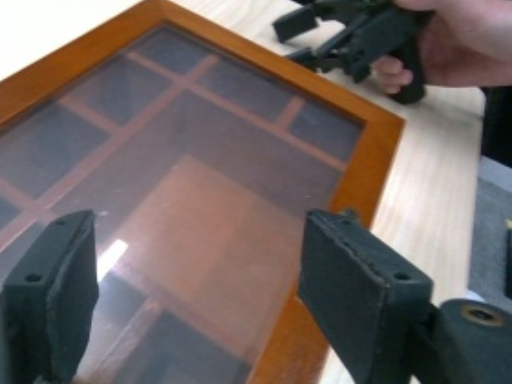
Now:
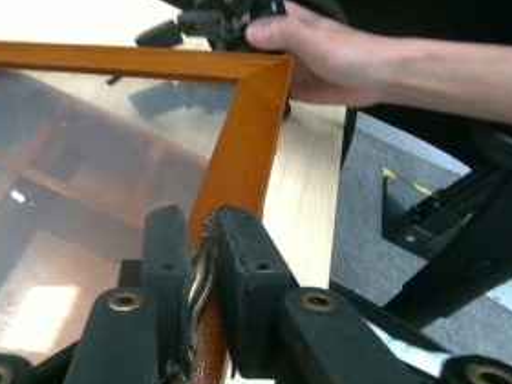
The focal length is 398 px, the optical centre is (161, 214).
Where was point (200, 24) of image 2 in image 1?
[339, 6]
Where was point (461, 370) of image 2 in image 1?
on the gripper
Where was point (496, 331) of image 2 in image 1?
out of view
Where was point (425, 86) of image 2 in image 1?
out of view
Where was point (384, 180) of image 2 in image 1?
[509, 233]
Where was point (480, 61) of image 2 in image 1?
out of view
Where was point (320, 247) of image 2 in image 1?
[460, 218]
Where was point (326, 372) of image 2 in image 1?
on the gripper
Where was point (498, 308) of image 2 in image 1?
out of view
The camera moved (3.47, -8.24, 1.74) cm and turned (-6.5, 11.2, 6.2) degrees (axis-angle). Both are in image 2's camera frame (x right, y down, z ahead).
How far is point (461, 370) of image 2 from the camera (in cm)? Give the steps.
Match in image 1: it moves with the camera, so can't triangulate
Estimated depth ≈ 5.8 cm
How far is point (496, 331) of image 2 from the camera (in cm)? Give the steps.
Match in image 1: out of view, so can't triangulate
Estimated depth ≈ 127.2 cm
